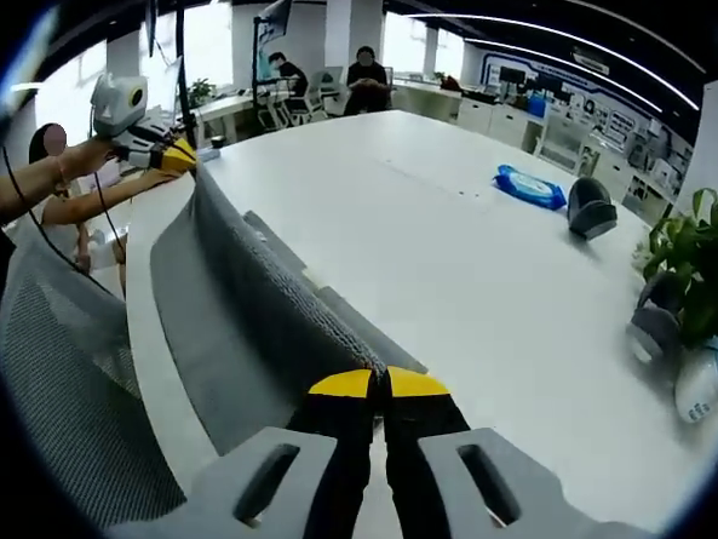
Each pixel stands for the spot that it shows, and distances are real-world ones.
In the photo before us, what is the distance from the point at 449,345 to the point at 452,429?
18.6 centimetres

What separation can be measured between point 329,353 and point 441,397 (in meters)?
0.079

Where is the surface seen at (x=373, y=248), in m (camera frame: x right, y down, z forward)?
(0.019, -0.027, 0.338)

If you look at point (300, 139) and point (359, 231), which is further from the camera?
point (300, 139)

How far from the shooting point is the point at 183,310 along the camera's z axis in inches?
9.74

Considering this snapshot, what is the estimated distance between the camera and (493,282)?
11.53 inches

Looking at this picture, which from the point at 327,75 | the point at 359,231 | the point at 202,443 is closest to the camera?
the point at 202,443

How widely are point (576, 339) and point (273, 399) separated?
0.340 m

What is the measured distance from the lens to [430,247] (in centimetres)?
34.1

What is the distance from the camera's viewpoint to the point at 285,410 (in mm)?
183

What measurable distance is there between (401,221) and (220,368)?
315 mm

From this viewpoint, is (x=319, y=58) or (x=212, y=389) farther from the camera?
(x=319, y=58)

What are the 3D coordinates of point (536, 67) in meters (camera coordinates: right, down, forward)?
(4.040, -4.602, 3.361)

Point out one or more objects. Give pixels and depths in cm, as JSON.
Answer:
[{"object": "table", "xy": [455, 251], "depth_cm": 33.6}]

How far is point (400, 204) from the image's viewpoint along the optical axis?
42.2cm

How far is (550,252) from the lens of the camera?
1.101 ft

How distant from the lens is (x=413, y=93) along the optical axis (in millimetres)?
2607

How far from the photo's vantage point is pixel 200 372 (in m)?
0.204
